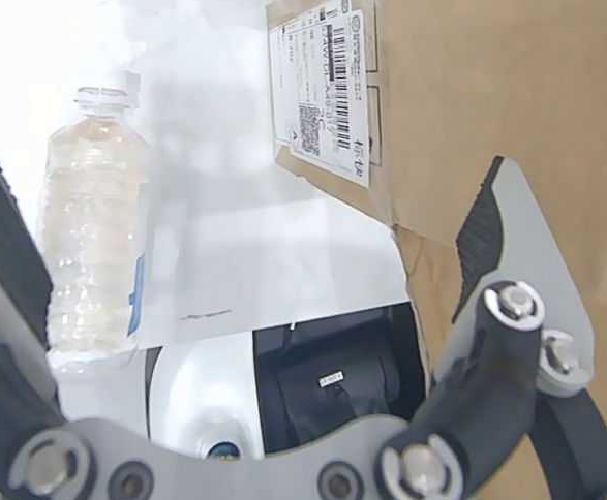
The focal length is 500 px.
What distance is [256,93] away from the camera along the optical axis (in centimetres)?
37.7

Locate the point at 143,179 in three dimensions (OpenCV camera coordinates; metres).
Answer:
(-0.108, -0.046, 0.327)

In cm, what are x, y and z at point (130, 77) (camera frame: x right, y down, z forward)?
(-11.4, -11.2, 30.6)

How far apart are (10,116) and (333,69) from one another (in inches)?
9.64

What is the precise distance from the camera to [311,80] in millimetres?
254

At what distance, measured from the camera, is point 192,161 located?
0.375 metres

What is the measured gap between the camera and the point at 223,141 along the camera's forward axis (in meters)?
0.379

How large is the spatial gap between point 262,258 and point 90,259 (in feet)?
0.459

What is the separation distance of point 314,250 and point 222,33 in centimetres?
19.2

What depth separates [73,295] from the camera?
1.072 ft

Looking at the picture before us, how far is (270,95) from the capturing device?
379mm

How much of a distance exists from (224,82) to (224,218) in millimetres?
108

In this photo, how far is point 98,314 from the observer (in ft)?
1.089

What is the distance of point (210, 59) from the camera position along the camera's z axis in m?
0.358

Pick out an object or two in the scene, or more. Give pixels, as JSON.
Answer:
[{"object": "clear bottle", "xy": [93, 228]}]
